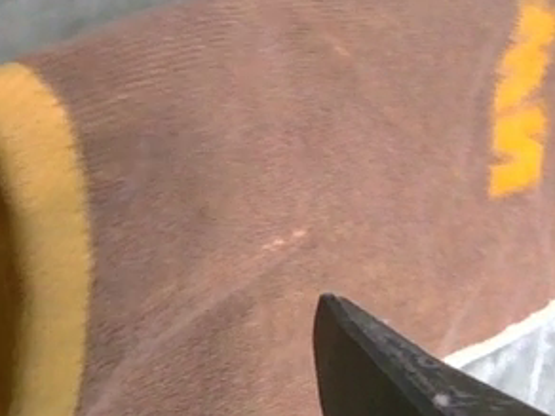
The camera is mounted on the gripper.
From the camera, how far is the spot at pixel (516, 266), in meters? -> The depth is 0.295 m.
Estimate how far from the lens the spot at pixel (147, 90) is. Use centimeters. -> Close to 16.0 cm.
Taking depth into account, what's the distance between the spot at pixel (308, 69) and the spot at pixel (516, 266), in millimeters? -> My estimate is 130 mm.
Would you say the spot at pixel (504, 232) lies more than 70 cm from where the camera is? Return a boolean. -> False
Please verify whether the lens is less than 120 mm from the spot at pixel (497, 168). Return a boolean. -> False
